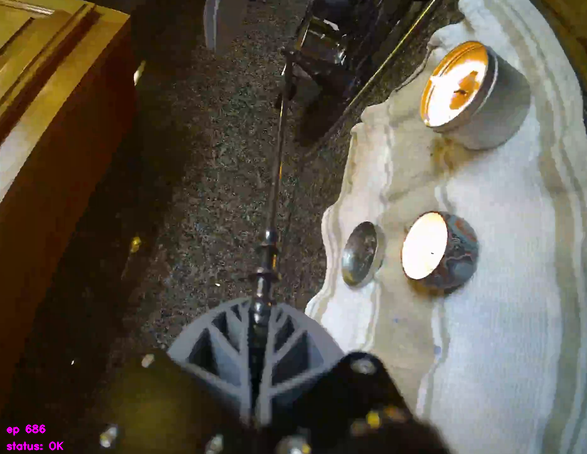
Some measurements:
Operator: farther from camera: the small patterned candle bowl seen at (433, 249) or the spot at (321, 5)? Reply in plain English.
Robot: Comparing how far the small patterned candle bowl seen at (433, 249) and the spot at (321, 5) are from the camera, the farther is the spot at (321, 5).
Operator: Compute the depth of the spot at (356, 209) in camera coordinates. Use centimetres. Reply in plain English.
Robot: Seen from the camera, the spot at (356, 209) lies at a depth of 44.4 centimeters.
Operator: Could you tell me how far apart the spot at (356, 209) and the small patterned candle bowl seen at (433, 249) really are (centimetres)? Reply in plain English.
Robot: Going straight from the spot at (356, 209) to the small patterned candle bowl seen at (433, 249) covers 20.8 centimeters.
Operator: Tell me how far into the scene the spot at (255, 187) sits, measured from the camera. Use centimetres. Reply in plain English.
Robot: In camera coordinates, the spot at (255, 187) has a depth of 77.7 centimeters.
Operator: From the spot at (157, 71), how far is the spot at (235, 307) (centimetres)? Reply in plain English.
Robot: From the spot at (157, 71) to the spot at (235, 307) it is 88.6 centimeters.
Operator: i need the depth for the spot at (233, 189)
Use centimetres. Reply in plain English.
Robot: Judging by eye, the spot at (233, 189) is 75.2 centimeters from the camera.
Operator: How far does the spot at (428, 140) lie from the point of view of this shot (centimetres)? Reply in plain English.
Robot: Judging by eye, the spot at (428, 140) is 34.5 centimeters from the camera.
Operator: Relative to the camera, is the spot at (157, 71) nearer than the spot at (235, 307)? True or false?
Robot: false
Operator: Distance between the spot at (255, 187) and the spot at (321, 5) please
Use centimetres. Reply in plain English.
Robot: The distance separating the spot at (255, 187) and the spot at (321, 5) is roughly 54.6 centimeters.
